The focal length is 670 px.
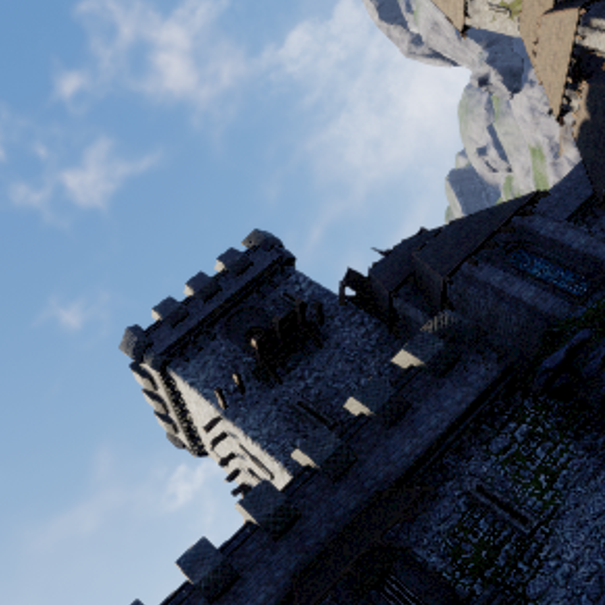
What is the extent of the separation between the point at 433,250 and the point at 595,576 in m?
16.1

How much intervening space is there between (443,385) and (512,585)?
752 cm

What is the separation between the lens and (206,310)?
125 ft

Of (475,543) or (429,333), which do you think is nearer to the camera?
(475,543)

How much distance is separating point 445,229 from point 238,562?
19756 millimetres

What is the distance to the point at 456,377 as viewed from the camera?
26.8m

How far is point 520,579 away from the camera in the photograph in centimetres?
2200

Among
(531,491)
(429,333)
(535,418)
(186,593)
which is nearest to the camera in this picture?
(186,593)

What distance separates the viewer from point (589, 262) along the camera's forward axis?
30.3 metres

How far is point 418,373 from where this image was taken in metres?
27.1

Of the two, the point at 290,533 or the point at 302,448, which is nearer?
the point at 290,533

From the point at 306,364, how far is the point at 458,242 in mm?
9739

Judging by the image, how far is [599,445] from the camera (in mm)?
24643

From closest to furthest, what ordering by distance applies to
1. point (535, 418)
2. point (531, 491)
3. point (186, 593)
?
point (186, 593), point (531, 491), point (535, 418)

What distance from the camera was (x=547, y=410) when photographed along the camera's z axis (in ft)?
85.0

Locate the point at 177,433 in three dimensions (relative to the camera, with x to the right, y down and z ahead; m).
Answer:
(-8.29, 8.65, 42.71)

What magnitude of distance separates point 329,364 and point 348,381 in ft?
4.73

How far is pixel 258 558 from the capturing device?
2269cm

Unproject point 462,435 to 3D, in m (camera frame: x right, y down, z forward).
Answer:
(5.79, 4.99, 25.55)

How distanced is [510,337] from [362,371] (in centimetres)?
768

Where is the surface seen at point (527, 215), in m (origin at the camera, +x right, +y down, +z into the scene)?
(10.03, -3.92, 32.15)

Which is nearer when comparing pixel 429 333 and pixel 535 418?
pixel 535 418

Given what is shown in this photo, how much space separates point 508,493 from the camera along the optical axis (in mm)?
23912
